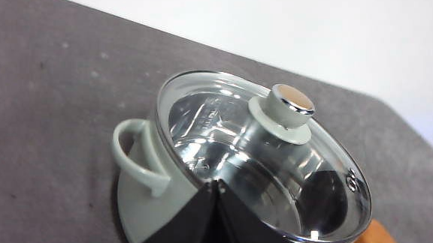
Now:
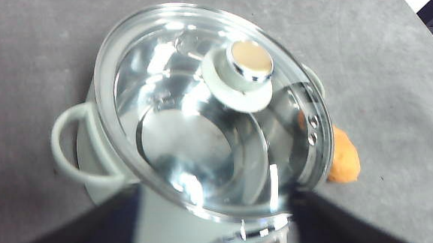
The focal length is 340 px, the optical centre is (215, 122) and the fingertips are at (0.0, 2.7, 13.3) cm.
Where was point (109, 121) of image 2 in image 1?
[164, 130]
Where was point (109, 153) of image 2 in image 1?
[160, 156]
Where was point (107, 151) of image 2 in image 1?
[158, 155]
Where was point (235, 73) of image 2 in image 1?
[281, 104]
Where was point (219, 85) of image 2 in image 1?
[265, 119]
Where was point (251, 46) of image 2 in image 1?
[294, 91]
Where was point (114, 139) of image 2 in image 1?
[167, 142]
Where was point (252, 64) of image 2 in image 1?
[296, 101]
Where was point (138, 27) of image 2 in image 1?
[196, 83]
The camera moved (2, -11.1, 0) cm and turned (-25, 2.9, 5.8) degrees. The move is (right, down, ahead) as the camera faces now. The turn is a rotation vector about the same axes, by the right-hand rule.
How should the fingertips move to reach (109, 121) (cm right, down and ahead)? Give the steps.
Same point in image 1: (164, 130)
Lens distortion: small
Corrected for the turn = (164, 130) rotated by (25, -2.9, -5.8) degrees = (134, -20)
Disparity in y = -20 − 121 = -141 px
Pixels from centre = -20 − 122 = -142 px
Depth = (focal length × move down − pixels from centre × move ahead) ÷ disparity = (340 × (-11.1) − (-142) × 0) ÷ (-141) = (-3774 − 0) ÷ (-141) = -3774 ÷ (-141) = 26.8 cm
Right of the camera = (x − centre x) × depth ÷ focal length = (109 − 215) × 26.8 ÷ 340 = -8.4 cm
Down from the camera = (y − centre y) × depth ÷ focal length = (121 − 122) × 26.8 ÷ 340 = -0.1 cm
From the fingertips = (right, down, depth) − fingertips = (-8.4, -0.1, 26.8) − (0.0, 2.7, 13.3) = (-8.4, -2.8, 13.5) cm
Between the fingers? no
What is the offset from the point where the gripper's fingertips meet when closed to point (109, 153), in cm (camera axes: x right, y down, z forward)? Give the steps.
Same point in image 1: (160, 156)
Lens distortion: small
Corrected for the turn = (160, 156) rotated by (25, -2.9, -5.8) degrees = (135, 10)
Disparity in y = 10 − 153 = -143 px
Pixels from centre = 10 − 122 = -112 px
Depth = (focal length × move down − pixels from centre × move ahead) ÷ disparity = (340 × (-11.1) − (-112) × 0) ÷ (-143) = (-3774 − 0) ÷ (-143) = -3774 ÷ (-143) = 26.4 cm
Right of the camera = (x − centre x) × depth ÷ focal length = (109 − 215) × 26.4 ÷ 340 = -8.2 cm
Down from the camera = (y − centre y) × depth ÷ focal length = (153 − 122) × 26.4 ÷ 340 = 2.4 cm
From the fingertips = (right, down, depth) − fingertips = (-8.2, 2.4, 26.4) − (0.0, 2.7, 13.3) = (-8.2, -0.3, 13.1) cm
Between the fingers? no
